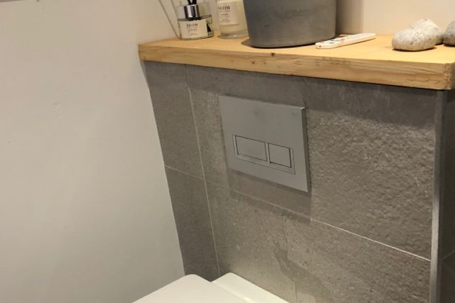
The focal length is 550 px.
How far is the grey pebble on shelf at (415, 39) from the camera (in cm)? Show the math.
Endpoints: (391, 39), (438, 39)
Actual size ≈ 6.6 cm
Size in pixels = 438 − 391 = 47 px
Distance from the camera = focal length × actual size / size in pixels = 550 × 6.6 / 47 = 77.2 cm
